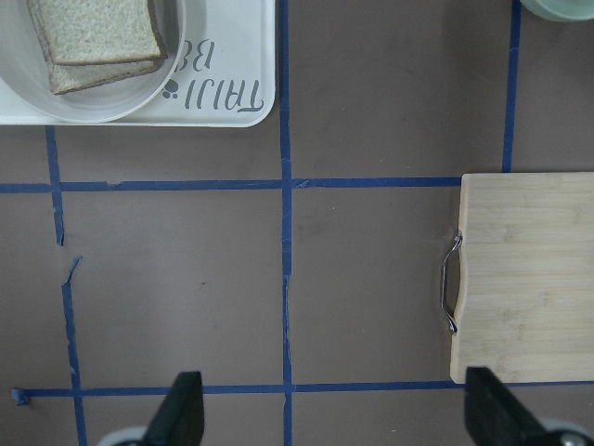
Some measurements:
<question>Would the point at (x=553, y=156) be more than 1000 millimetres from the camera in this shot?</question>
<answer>no</answer>
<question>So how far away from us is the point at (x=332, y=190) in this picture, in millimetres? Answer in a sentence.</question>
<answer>The distance between the lens and the point at (x=332, y=190) is 463 millimetres.</answer>
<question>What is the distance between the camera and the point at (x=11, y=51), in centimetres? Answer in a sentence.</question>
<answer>The range from the camera to the point at (x=11, y=51) is 43.3 centimetres.</answer>
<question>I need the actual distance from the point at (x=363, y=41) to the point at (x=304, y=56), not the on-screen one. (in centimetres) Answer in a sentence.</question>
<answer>The Euclidean distance from the point at (x=363, y=41) to the point at (x=304, y=56) measures 6.1 centimetres.</answer>
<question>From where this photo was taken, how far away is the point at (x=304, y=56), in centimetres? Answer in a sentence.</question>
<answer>Along the camera's viewing axis, the point at (x=304, y=56) is 43.9 centimetres out.</answer>
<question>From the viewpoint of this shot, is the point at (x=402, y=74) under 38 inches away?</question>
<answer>yes</answer>
